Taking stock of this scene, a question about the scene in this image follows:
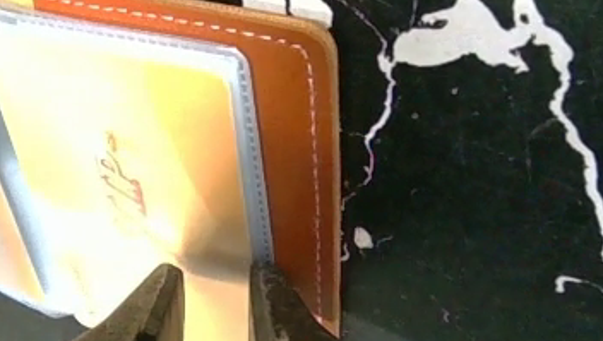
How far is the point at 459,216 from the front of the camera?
4.81 inches

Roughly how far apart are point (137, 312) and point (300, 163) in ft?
0.12

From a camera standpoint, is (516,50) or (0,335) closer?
(516,50)

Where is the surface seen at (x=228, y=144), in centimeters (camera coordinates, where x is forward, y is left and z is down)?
(13.0, 1.3, -0.4)

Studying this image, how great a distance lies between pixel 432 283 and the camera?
0.13 meters

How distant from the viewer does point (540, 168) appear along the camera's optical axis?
11.0cm

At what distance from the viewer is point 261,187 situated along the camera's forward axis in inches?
5.24

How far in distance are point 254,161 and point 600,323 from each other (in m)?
0.06

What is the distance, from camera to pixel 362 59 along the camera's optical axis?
115 mm

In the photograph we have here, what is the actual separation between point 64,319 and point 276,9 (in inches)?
5.57

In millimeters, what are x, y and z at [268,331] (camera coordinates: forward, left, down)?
(105, 5, 23)

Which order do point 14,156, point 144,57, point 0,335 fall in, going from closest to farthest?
point 144,57, point 14,156, point 0,335

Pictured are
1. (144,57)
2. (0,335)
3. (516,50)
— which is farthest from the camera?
(0,335)

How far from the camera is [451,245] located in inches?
4.97

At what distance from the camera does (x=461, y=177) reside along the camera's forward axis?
118 millimetres

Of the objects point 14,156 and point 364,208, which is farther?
point 14,156

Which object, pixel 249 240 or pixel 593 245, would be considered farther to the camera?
pixel 249 240

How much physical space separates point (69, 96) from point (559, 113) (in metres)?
0.09

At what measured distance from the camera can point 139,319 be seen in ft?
0.35

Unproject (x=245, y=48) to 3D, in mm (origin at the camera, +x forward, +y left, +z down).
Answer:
(118, 9, -19)

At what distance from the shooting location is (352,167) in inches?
5.04

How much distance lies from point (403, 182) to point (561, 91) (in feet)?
0.10

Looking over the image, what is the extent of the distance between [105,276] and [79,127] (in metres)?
0.04
